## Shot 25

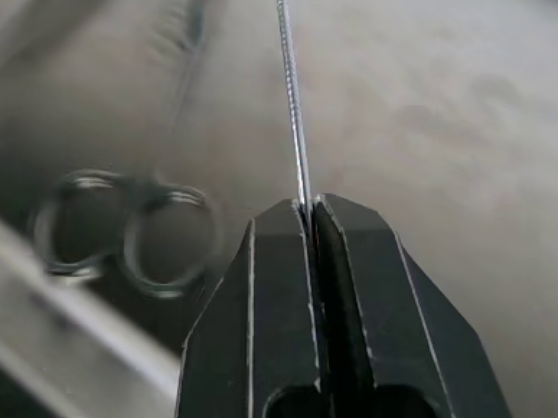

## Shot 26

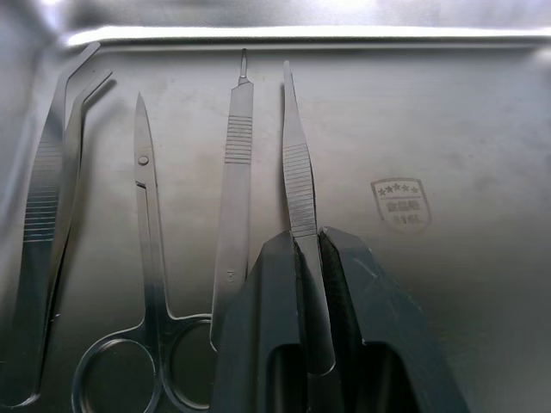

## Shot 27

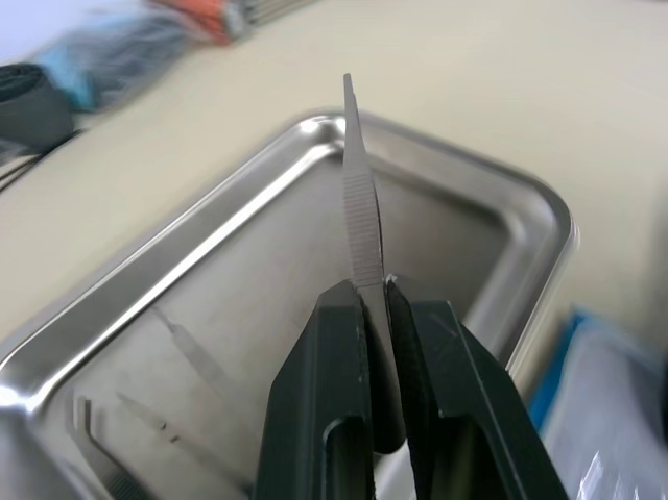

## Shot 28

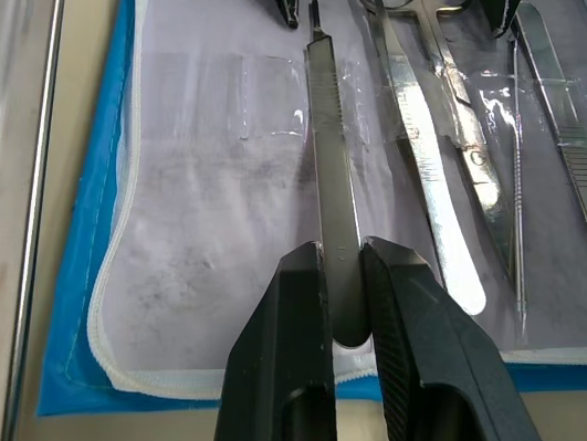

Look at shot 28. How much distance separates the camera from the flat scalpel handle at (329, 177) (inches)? Approx. 4.7 inches.
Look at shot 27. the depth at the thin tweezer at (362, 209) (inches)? Approx. 4.1 inches.
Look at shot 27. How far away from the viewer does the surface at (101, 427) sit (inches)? Approx. 8.0 inches.
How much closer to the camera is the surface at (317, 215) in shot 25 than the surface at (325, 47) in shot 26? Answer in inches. 2.5 inches.
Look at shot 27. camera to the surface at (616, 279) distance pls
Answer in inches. Approx. 9.0 inches.
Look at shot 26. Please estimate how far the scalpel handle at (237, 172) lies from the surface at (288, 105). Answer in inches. Approx. 1.5 inches.
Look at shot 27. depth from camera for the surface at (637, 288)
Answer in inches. Approx. 8.8 inches.
